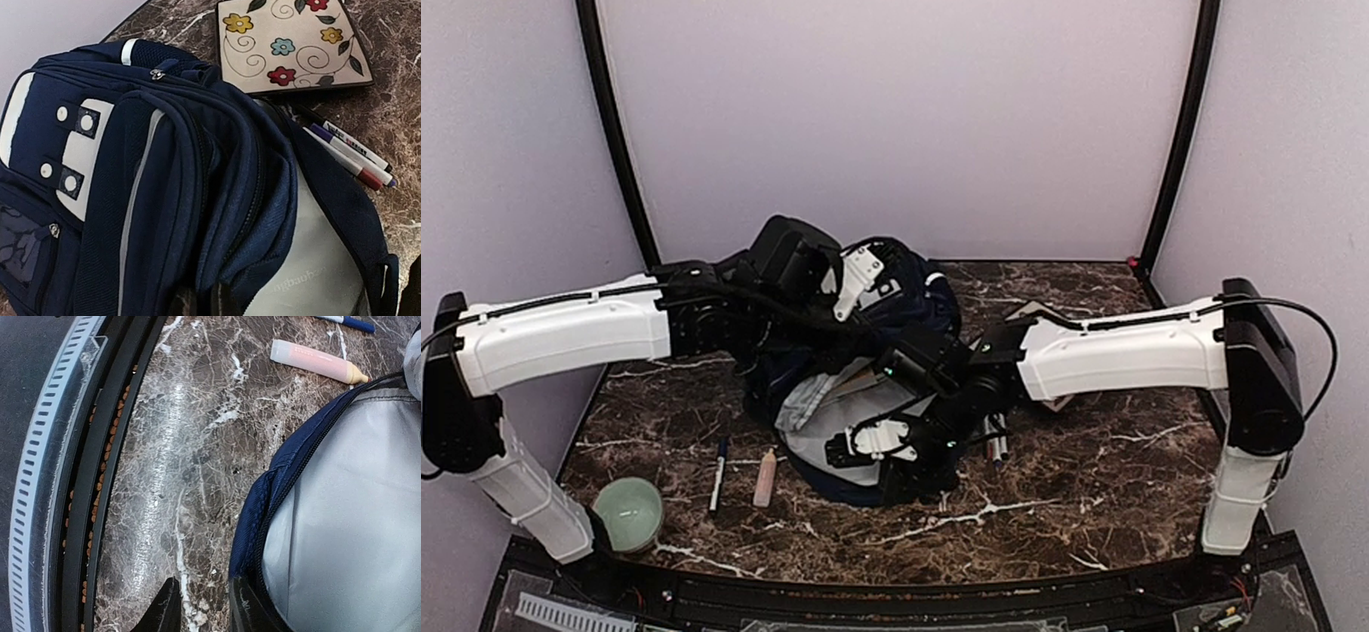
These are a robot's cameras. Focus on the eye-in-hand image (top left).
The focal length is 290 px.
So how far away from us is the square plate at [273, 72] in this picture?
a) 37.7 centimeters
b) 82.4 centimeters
a
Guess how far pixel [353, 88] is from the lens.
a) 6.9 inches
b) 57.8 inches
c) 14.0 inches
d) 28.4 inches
c
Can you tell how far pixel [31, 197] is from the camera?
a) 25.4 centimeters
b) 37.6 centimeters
a
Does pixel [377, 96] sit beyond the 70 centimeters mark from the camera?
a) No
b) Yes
a
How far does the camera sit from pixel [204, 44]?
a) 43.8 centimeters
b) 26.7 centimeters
a
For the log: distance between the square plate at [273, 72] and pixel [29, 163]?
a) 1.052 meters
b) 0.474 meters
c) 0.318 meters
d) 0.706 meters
c
